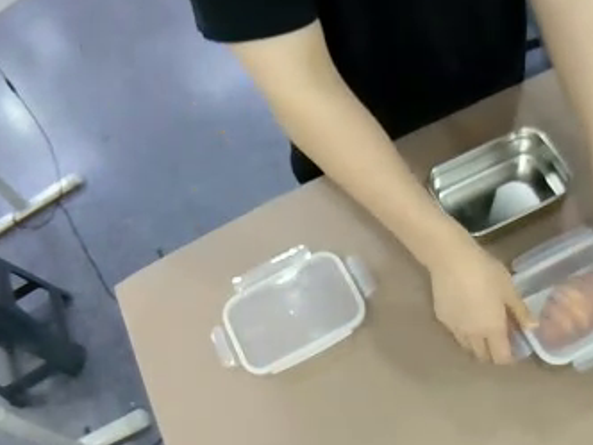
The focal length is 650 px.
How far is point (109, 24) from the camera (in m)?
2.616
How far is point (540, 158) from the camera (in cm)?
91.3
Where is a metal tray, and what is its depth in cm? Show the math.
Position in the image: (517, 176)
Edge pixels: (483, 146), (517, 218)
Span in pixels = sqrt((517 - 483)^2 + (218 - 146)^2) = 80 px
Real span: about 11.6 cm
Depth = focal length * real span / span in pixels = 650 * 11.6 / 80 = 94.2 cm
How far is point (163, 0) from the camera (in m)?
2.607
